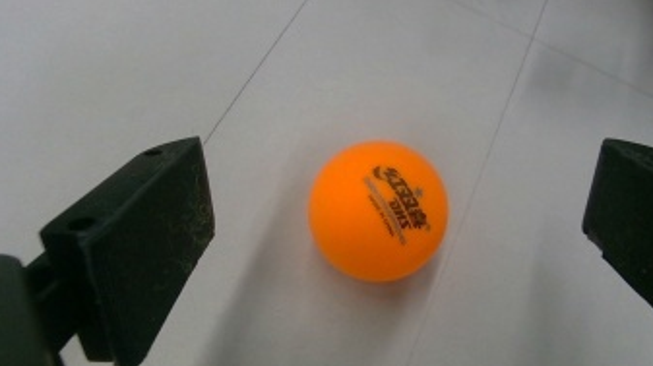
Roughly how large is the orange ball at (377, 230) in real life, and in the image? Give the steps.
Actual span ≈ 3.7 cm
Endpoints: (377, 142), (377, 279)
Span in pixels = 279 − 142 = 137 px
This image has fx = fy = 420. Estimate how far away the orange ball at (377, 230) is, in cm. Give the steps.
Depth = focal length × actual span / span in pixels = 420 × 3.7 / 137 = 11.3 cm
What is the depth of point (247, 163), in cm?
14.3
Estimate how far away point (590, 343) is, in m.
0.138
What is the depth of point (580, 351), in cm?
13.7
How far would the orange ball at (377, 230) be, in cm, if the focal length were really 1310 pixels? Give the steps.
Depth = focal length × actual span / span in pixels = 1310 × 3.7 / 137 = 35.4 cm
